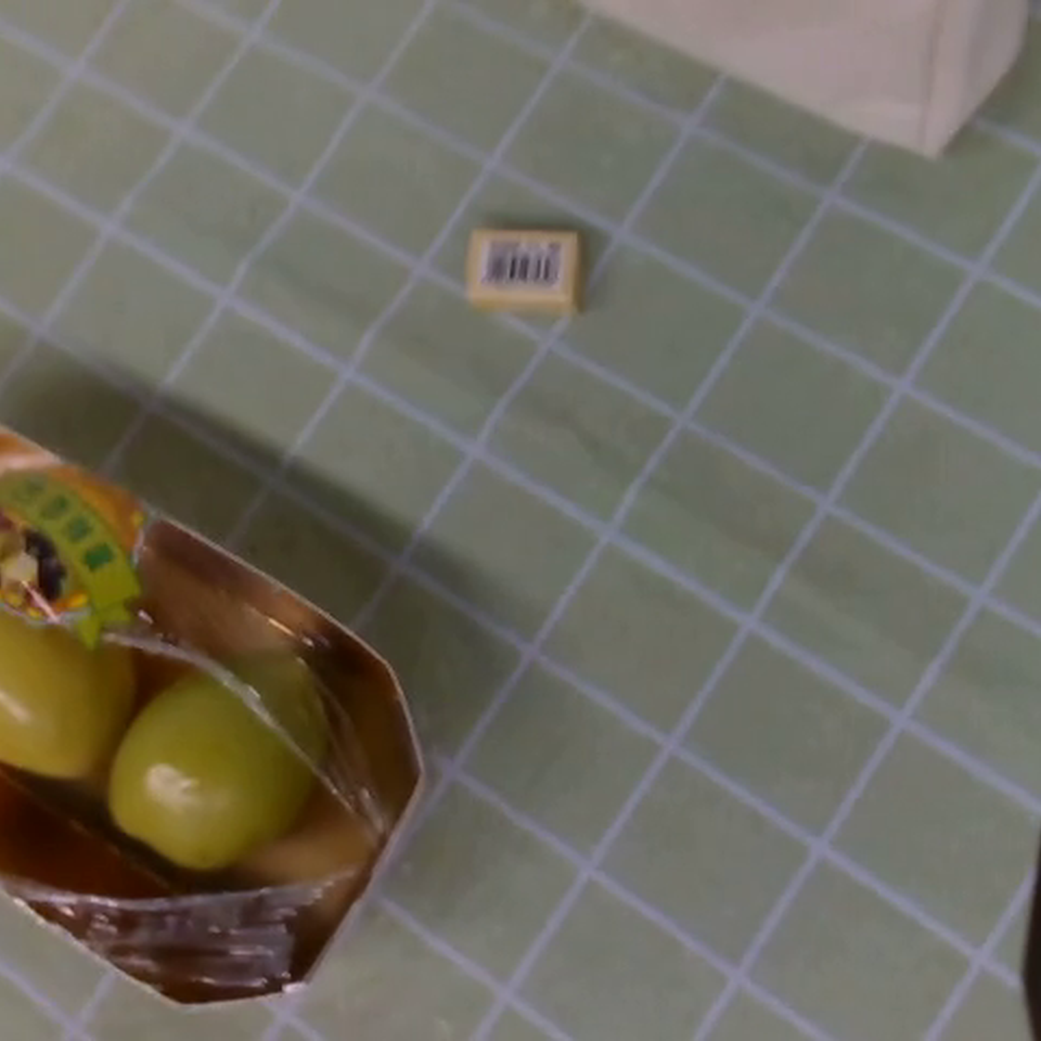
Tell me if the eraser is wider than 7 centimeters. Reply YES or NO. -> NO
Depth estimate for the eraser, please. -> It's 39.0 centimeters away.
how far between the pencil case located at column 851, row 53 and the eraser located at column 521, row 270 -> Somewhere around 11.2 centimeters.
